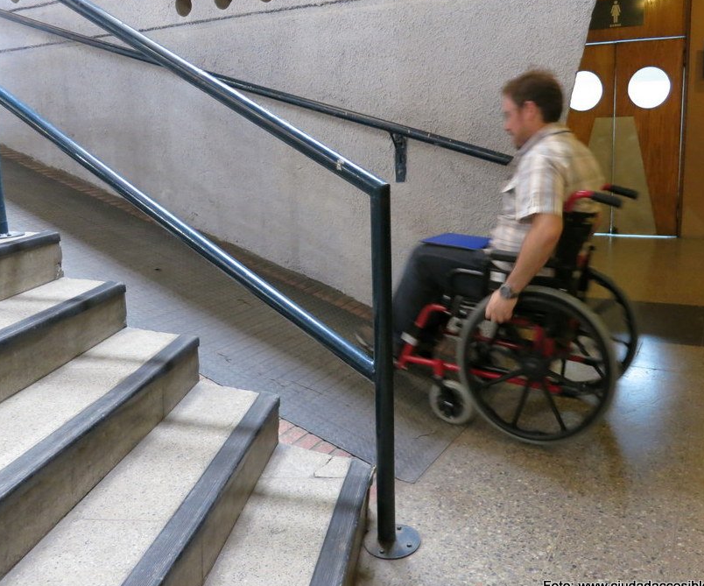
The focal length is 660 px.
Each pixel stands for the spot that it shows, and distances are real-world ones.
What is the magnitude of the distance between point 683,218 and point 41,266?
21.4 feet

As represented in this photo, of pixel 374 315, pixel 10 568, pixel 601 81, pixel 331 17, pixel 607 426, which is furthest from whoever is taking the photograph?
pixel 601 81

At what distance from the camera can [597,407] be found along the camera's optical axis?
2176 mm

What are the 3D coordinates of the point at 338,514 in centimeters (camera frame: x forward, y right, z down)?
(173, -4, 58)

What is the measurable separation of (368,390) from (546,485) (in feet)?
2.72

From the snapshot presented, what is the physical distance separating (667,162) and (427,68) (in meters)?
4.68

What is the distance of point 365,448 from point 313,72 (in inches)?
85.4

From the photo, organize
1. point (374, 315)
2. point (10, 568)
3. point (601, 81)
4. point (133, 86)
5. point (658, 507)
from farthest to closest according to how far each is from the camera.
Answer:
point (601, 81) → point (133, 86) → point (658, 507) → point (374, 315) → point (10, 568)

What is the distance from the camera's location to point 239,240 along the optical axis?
13.4 ft

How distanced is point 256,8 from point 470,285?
2.25 metres

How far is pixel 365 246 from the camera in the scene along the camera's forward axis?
3.59m

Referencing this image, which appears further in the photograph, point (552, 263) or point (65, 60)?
point (65, 60)

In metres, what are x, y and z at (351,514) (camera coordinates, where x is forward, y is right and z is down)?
(1.72, 0.00, 0.58)

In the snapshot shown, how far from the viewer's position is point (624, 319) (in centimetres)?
260

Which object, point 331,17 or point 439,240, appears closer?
point 439,240

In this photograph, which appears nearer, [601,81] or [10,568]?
[10,568]

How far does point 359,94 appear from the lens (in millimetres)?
3452

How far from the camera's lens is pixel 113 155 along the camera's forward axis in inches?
175

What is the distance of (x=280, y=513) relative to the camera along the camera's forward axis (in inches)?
67.6

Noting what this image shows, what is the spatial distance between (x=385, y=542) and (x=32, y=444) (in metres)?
0.95

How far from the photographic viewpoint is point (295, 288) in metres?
3.69

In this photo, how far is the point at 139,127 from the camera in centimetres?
426

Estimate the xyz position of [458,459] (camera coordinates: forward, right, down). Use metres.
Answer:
(2.32, 0.38, 0.59)
